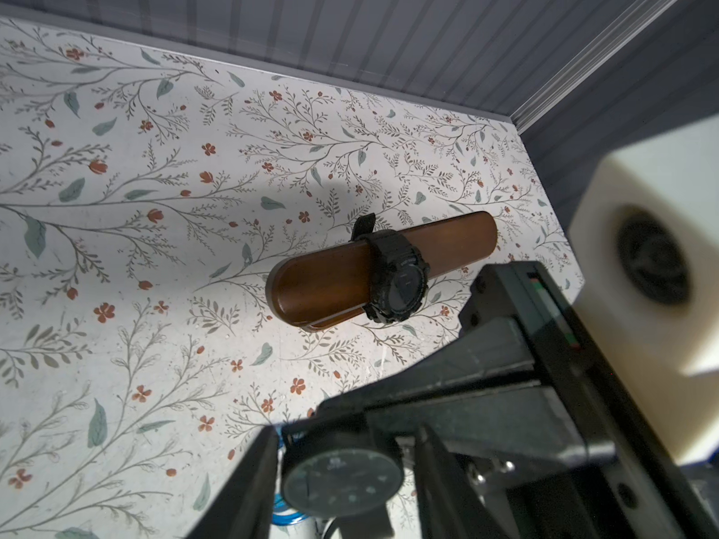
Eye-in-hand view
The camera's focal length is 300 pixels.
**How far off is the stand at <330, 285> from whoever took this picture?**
20.7 cm

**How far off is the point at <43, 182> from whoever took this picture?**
27.3 cm

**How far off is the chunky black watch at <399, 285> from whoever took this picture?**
22.4 cm

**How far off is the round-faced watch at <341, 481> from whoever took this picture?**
9.0 cm

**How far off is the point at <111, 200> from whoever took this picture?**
29.6 cm

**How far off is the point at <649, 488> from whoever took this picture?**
8.7 cm

